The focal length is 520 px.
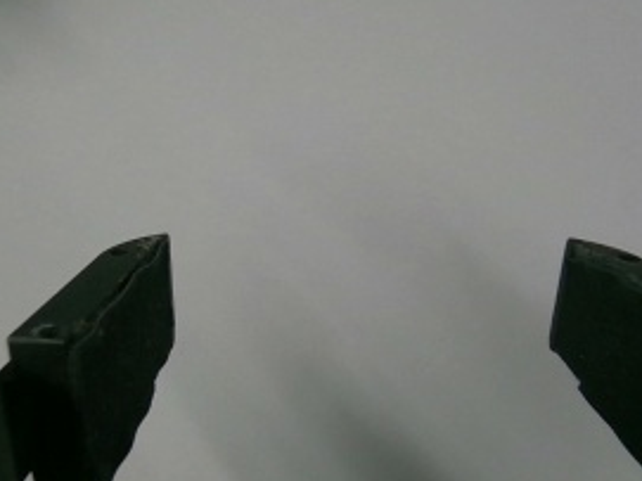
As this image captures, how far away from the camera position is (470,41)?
0.251m

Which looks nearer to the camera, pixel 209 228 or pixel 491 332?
pixel 491 332

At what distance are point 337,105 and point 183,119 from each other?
72mm

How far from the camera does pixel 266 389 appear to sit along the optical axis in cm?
16.2

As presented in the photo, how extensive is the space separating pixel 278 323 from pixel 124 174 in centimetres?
10.3

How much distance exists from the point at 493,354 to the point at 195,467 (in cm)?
9.6

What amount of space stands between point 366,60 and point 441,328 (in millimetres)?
144

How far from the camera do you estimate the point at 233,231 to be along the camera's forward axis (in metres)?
0.199

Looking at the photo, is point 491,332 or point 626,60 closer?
point 491,332

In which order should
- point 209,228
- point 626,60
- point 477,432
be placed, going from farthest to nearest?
point 626,60 → point 209,228 → point 477,432

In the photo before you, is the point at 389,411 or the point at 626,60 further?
the point at 626,60

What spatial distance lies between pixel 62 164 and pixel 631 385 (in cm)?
23.0

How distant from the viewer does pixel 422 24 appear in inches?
10.34

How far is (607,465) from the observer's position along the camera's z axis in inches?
5.56

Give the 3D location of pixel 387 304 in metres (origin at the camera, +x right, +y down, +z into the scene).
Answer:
(0.022, 0.021, 0.175)

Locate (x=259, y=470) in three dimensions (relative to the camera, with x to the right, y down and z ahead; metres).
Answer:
(-0.018, 0.066, 0.149)

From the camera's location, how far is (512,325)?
166 millimetres

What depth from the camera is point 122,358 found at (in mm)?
76

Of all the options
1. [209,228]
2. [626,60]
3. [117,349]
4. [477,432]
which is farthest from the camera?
[626,60]

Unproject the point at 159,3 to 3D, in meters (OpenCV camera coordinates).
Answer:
(-0.096, -0.142, 0.301)

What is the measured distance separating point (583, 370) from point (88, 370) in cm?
8.2

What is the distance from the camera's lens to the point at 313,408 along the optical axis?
0.157 meters

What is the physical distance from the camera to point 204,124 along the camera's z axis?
0.235 meters
